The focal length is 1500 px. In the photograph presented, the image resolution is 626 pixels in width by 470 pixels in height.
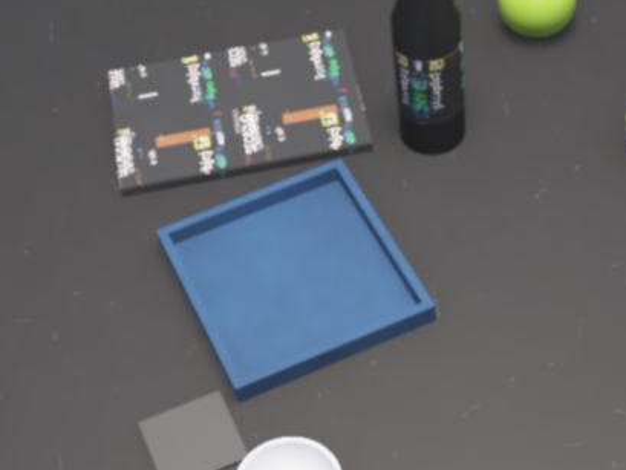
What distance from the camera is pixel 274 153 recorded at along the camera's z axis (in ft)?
4.44

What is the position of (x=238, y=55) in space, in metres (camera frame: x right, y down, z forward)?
(-0.072, -0.173, 1.443)

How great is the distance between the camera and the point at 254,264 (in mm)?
1281

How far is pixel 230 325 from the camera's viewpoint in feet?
4.07

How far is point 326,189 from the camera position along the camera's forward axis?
132.9 centimetres

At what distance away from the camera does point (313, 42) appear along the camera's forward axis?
144.5 centimetres

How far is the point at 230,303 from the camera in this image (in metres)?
1.26

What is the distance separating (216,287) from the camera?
1269mm

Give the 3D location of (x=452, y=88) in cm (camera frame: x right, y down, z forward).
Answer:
(12.0, -12.7, 129.2)

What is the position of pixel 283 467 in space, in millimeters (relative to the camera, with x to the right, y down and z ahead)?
(-22, 177, 1140)

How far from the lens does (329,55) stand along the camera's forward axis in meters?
1.43

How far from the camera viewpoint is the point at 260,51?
4.737 ft
